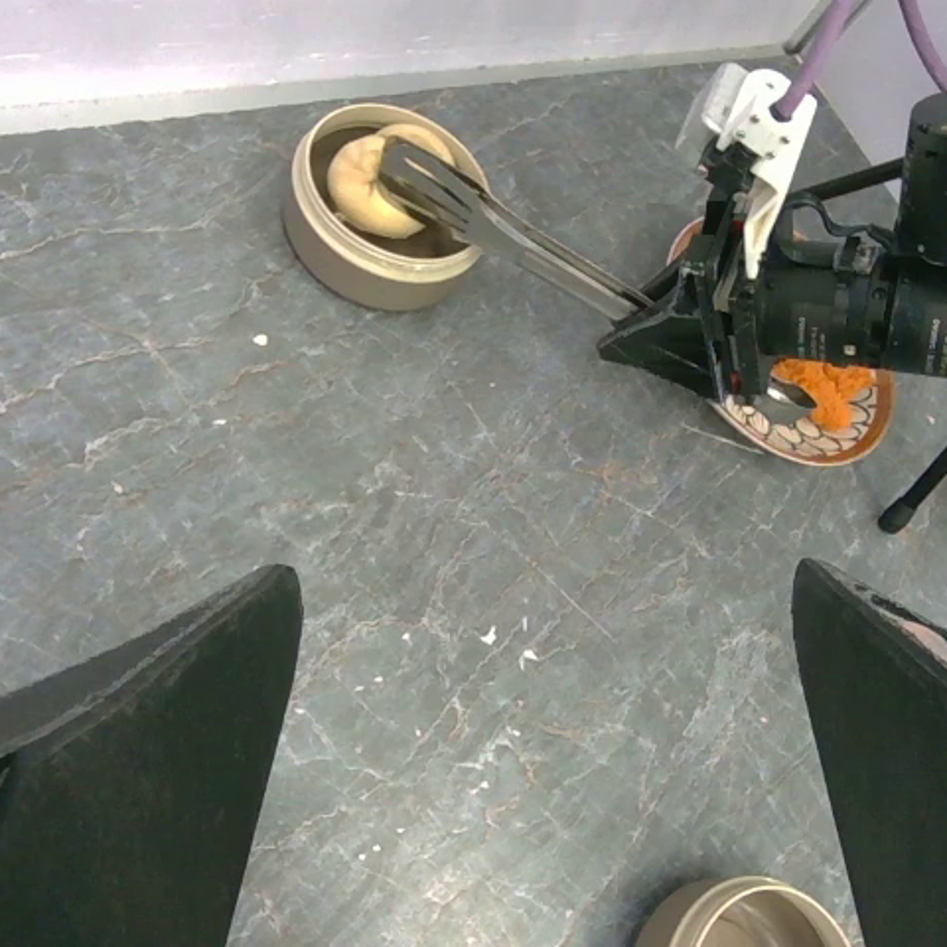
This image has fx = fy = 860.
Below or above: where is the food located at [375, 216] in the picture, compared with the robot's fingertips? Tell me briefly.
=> In the picture, the food located at [375, 216] is above the robot's fingertips.
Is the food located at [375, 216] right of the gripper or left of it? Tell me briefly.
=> Hmm, left.
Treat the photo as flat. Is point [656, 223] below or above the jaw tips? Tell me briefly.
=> In the photo, point [656, 223] is above the jaw tips.
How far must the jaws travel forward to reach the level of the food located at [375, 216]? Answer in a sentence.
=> I'd say 33 centimeters.
